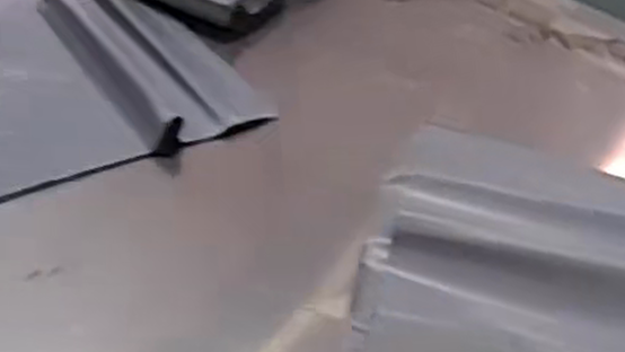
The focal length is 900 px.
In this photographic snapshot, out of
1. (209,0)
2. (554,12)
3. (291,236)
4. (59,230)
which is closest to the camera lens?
(59,230)

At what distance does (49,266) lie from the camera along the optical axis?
0.81m

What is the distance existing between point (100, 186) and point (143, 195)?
0.04m

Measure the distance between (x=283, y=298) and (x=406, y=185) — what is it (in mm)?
168

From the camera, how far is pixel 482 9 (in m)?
1.28

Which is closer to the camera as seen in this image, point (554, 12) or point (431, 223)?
point (431, 223)

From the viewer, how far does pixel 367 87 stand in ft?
3.60

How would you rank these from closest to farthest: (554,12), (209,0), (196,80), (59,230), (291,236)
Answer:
(59,230) → (291,236) → (196,80) → (209,0) → (554,12)

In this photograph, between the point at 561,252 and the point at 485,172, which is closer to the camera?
the point at 561,252

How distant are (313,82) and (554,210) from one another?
0.34 metres

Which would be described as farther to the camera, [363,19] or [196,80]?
[363,19]

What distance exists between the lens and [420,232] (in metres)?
0.85

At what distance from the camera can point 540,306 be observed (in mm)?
803

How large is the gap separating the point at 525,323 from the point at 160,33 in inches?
22.20

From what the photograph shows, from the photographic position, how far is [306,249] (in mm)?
929

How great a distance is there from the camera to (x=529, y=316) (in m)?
0.79

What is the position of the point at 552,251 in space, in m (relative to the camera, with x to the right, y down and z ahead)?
(0.224, 0.070, 0.858)

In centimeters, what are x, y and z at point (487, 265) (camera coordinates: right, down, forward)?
(16.0, 8.2, 83.3)

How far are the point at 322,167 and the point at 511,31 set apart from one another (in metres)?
0.39

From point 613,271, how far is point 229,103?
1.468 ft

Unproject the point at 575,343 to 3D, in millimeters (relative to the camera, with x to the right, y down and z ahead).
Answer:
(222, 142, 775)

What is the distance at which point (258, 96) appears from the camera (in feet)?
3.45

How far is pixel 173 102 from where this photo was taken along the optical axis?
39.21 inches
